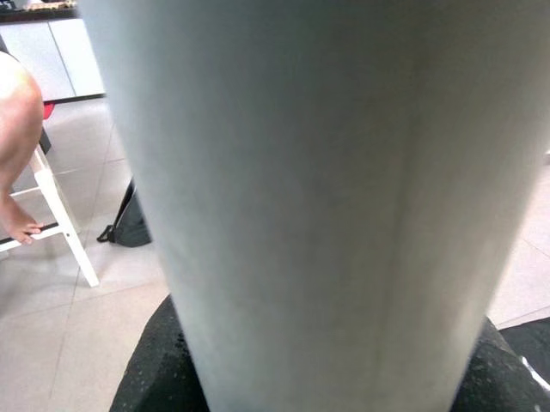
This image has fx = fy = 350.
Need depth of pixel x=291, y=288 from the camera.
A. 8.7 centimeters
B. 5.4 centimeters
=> B
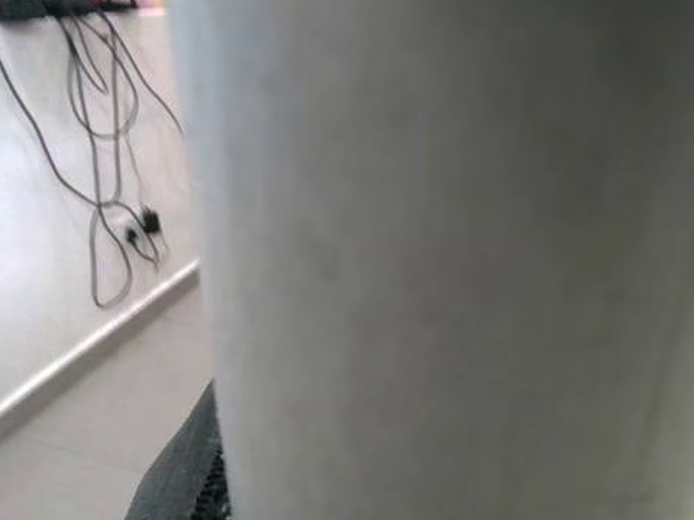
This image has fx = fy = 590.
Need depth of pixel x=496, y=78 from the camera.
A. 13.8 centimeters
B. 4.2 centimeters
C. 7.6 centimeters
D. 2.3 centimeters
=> B
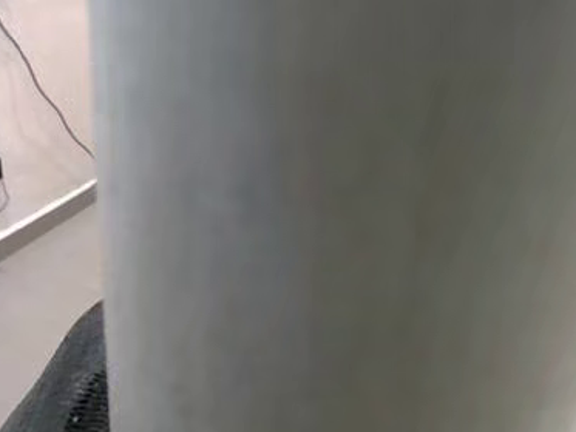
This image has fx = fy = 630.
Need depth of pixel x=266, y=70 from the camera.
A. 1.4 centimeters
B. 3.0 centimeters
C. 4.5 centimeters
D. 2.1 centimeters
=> C
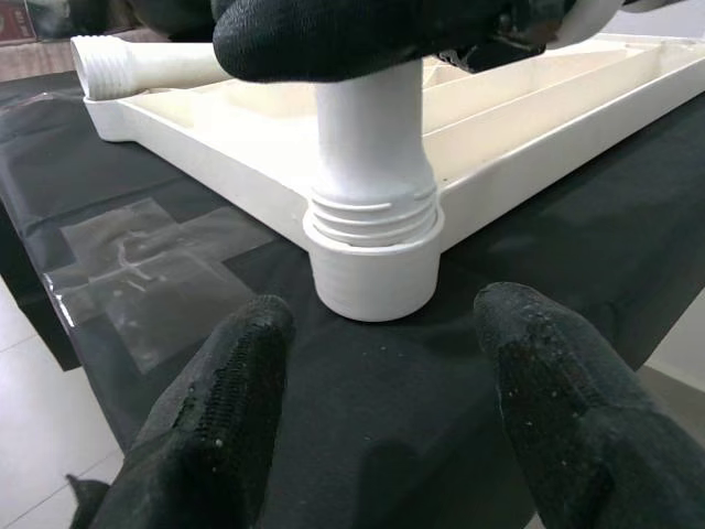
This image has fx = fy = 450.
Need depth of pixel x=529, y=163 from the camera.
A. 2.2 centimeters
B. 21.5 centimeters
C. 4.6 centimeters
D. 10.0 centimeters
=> B
